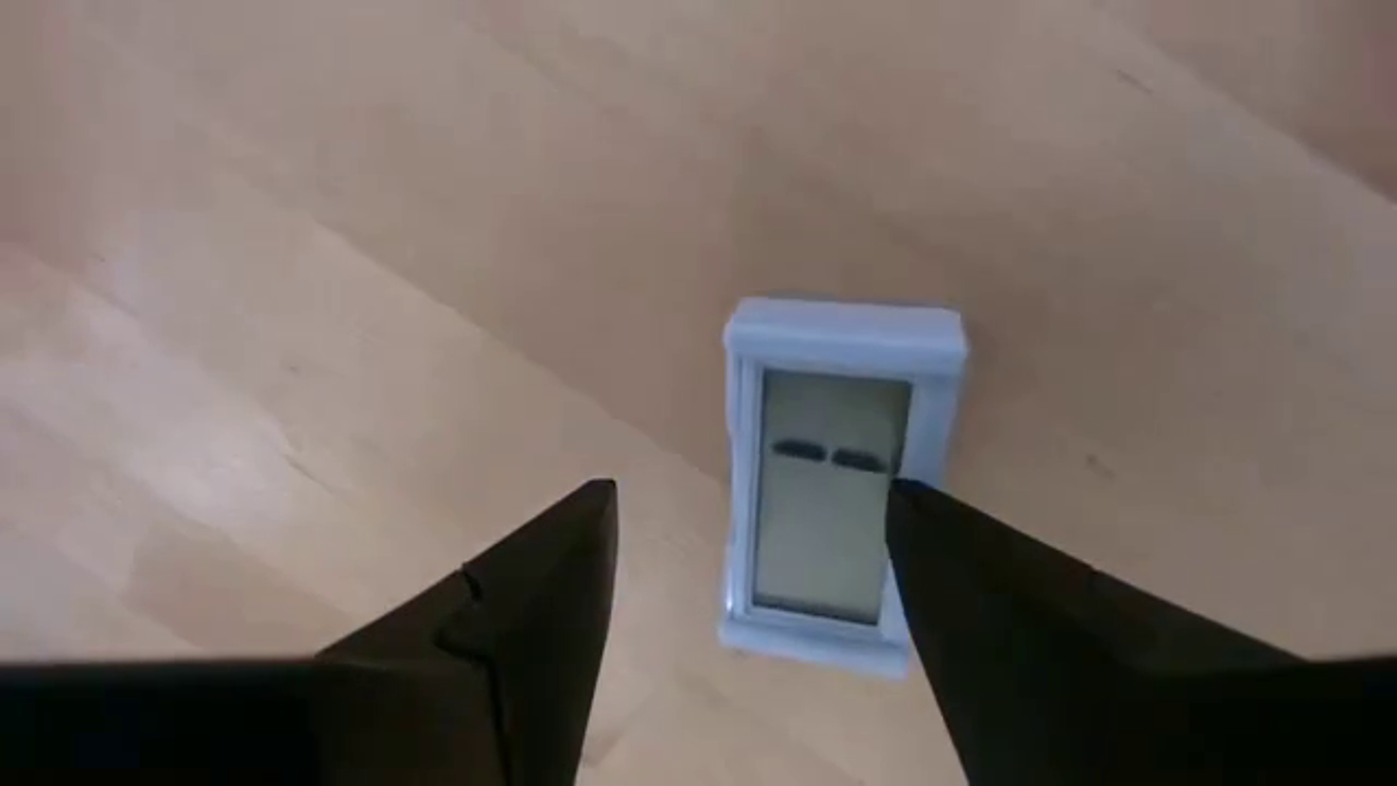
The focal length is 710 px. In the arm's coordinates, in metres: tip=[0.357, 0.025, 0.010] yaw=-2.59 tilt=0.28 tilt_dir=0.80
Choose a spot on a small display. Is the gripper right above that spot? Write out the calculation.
Small display: at (832, 415)
Going straight down, the gripper lands at: (776, 474)
Error right in the image ≈ 0.008 m
Error up in the image ≈ 0.013 m
Image right, in the arm's axes = (cos(yaw), sin(yaw)) = (cos(-2.59), sin(-2.59)) = (-0.852, -0.524)
Image up, in the arm's axes = (-sin(yaw), cos(yaw)) = (0.524, -0.852)
Move = error right × image right + error up × image up = 0.008 × (-0.852, -0.524) + 0.013 × (0.524, -0.852) = (0.000, -0.015) m
Goal = tip + move = (0.357, 0.025) + (0.000, -0.015) = (0.357, 0.010) m
Length of the move = √(0.000² + (-0.015)²) = 0.015 m
Lined up (within 0.02 m)? 0.015 < 0.02, so yes
